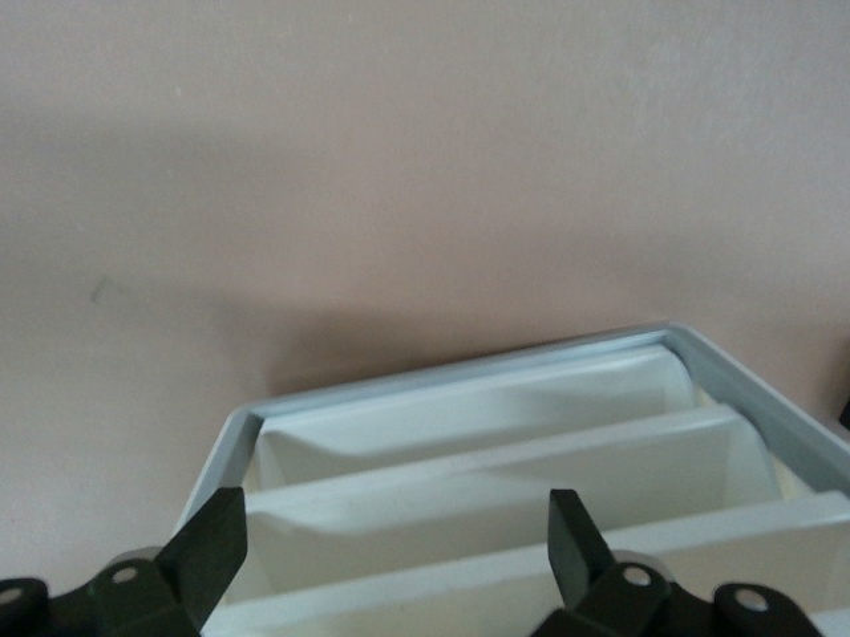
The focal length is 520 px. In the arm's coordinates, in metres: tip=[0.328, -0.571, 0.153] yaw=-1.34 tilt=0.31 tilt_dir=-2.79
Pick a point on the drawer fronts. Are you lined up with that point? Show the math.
Drawer fronts: at (438, 584)
Where the gripper would land: (400, 320)
Offset right in the picture ≈ 0.013 m
Offset up in the picture ≈ -0.039 m
Picture right, in the arm's axes = (cos(yaw), sin(yaw)) = (cos(-1.34), sin(-1.34)) = (0.229, -0.973)
Picture up, in the arm's axes = (-sin(yaw), cos(yaw)) = (0.973, 0.229)
Move = offset right · picture right + offset up · picture up = 0.013 · (0.229, -0.973) + (-0.039) · (0.973, 0.229) = (-0.035, -0.022) m
Goal = tip + move = (0.328, -0.571) + (-0.035, -0.022) = (0.293, -0.593) m
Length of the move = √((-0.035)² + (-0.022)²) = 0.041 m
Lined up (within 0.02 m)? 0.041 ≥ 0.02, so no
